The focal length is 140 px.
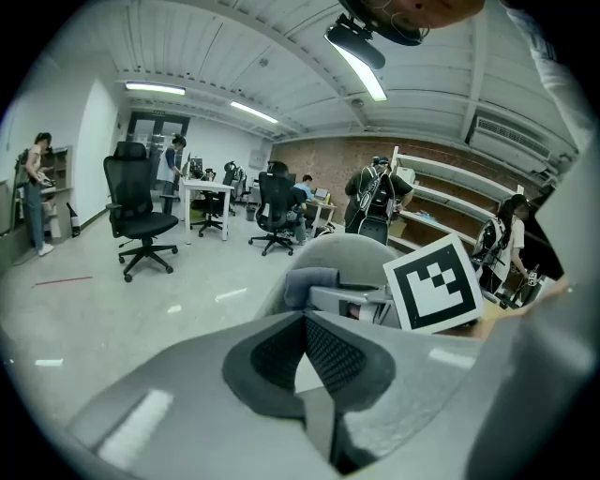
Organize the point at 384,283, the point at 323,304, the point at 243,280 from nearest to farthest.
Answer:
1. the point at 323,304
2. the point at 384,283
3. the point at 243,280

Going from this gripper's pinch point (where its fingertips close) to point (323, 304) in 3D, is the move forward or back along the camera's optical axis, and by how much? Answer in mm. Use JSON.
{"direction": "forward", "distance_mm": 67}

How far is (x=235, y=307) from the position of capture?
36.48 inches

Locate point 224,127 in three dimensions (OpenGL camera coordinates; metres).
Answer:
(-2.340, 3.490, -3.314)

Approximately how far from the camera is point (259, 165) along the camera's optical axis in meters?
4.55

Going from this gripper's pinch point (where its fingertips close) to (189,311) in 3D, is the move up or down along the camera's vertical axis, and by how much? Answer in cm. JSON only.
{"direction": "down", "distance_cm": 41.8}

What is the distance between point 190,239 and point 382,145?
12.083 ft

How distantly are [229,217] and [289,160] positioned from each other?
2.69 metres

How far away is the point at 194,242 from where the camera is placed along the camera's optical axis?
1.57 metres

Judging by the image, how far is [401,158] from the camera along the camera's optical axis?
5.540 feet

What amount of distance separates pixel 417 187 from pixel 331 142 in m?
2.46

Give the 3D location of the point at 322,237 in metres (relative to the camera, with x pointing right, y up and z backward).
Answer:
(0.041, 0.008, -0.263)

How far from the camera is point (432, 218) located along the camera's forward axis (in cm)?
157.5

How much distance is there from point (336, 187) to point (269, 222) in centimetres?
212.9

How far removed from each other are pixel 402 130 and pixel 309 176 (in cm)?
203.4

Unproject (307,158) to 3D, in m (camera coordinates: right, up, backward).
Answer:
(0.188, 2.320, -3.609)

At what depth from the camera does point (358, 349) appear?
6.6cm

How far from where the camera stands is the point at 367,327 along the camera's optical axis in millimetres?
77

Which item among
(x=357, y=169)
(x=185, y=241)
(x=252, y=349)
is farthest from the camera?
(x=357, y=169)

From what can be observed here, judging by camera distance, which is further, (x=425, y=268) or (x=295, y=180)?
(x=295, y=180)

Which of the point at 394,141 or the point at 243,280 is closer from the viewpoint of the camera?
the point at 243,280

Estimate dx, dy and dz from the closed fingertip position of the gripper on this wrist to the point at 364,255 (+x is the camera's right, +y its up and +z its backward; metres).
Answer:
(0.124, 0.025, -0.172)

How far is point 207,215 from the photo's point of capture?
1987 mm

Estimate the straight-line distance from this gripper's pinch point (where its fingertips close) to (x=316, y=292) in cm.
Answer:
8.5

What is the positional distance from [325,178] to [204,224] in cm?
280.1

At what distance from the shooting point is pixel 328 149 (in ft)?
10.31

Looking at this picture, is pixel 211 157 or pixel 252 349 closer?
pixel 252 349
